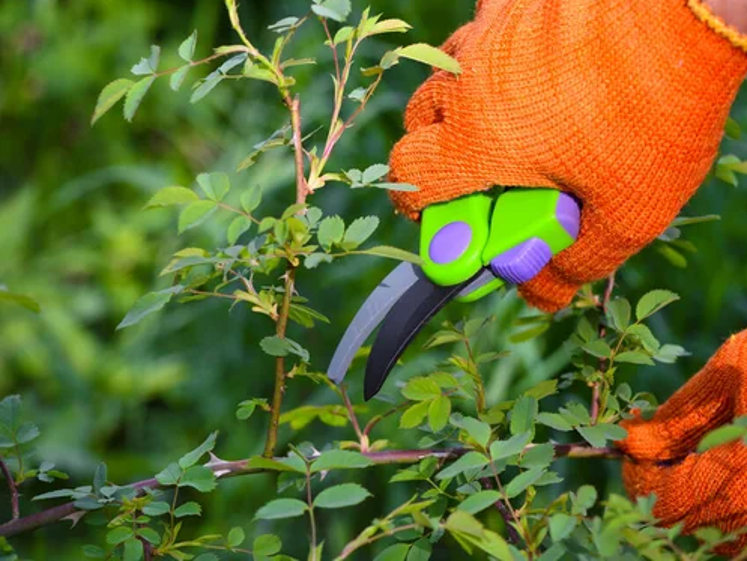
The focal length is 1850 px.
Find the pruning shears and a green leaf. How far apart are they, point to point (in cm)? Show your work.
Pruning shears: at (457, 268), depth ≈ 76.1 cm
Green leaf: at (391, 254), depth ≈ 67.1 cm
Difference in the image plane ≈ 2.5 cm
Depth difference = 76.1 - 67.1 = 9.0 cm
Total distance = √(difference in the image plane² + depth difference²) = √(2.5² + 9.0²) = 9.3 cm
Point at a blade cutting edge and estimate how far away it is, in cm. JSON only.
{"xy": [411, 324], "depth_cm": 77.0}
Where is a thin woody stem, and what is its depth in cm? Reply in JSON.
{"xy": [280, 369], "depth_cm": 71.0}
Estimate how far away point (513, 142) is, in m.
0.748
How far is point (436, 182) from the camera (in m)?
0.771
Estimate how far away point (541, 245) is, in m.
0.759
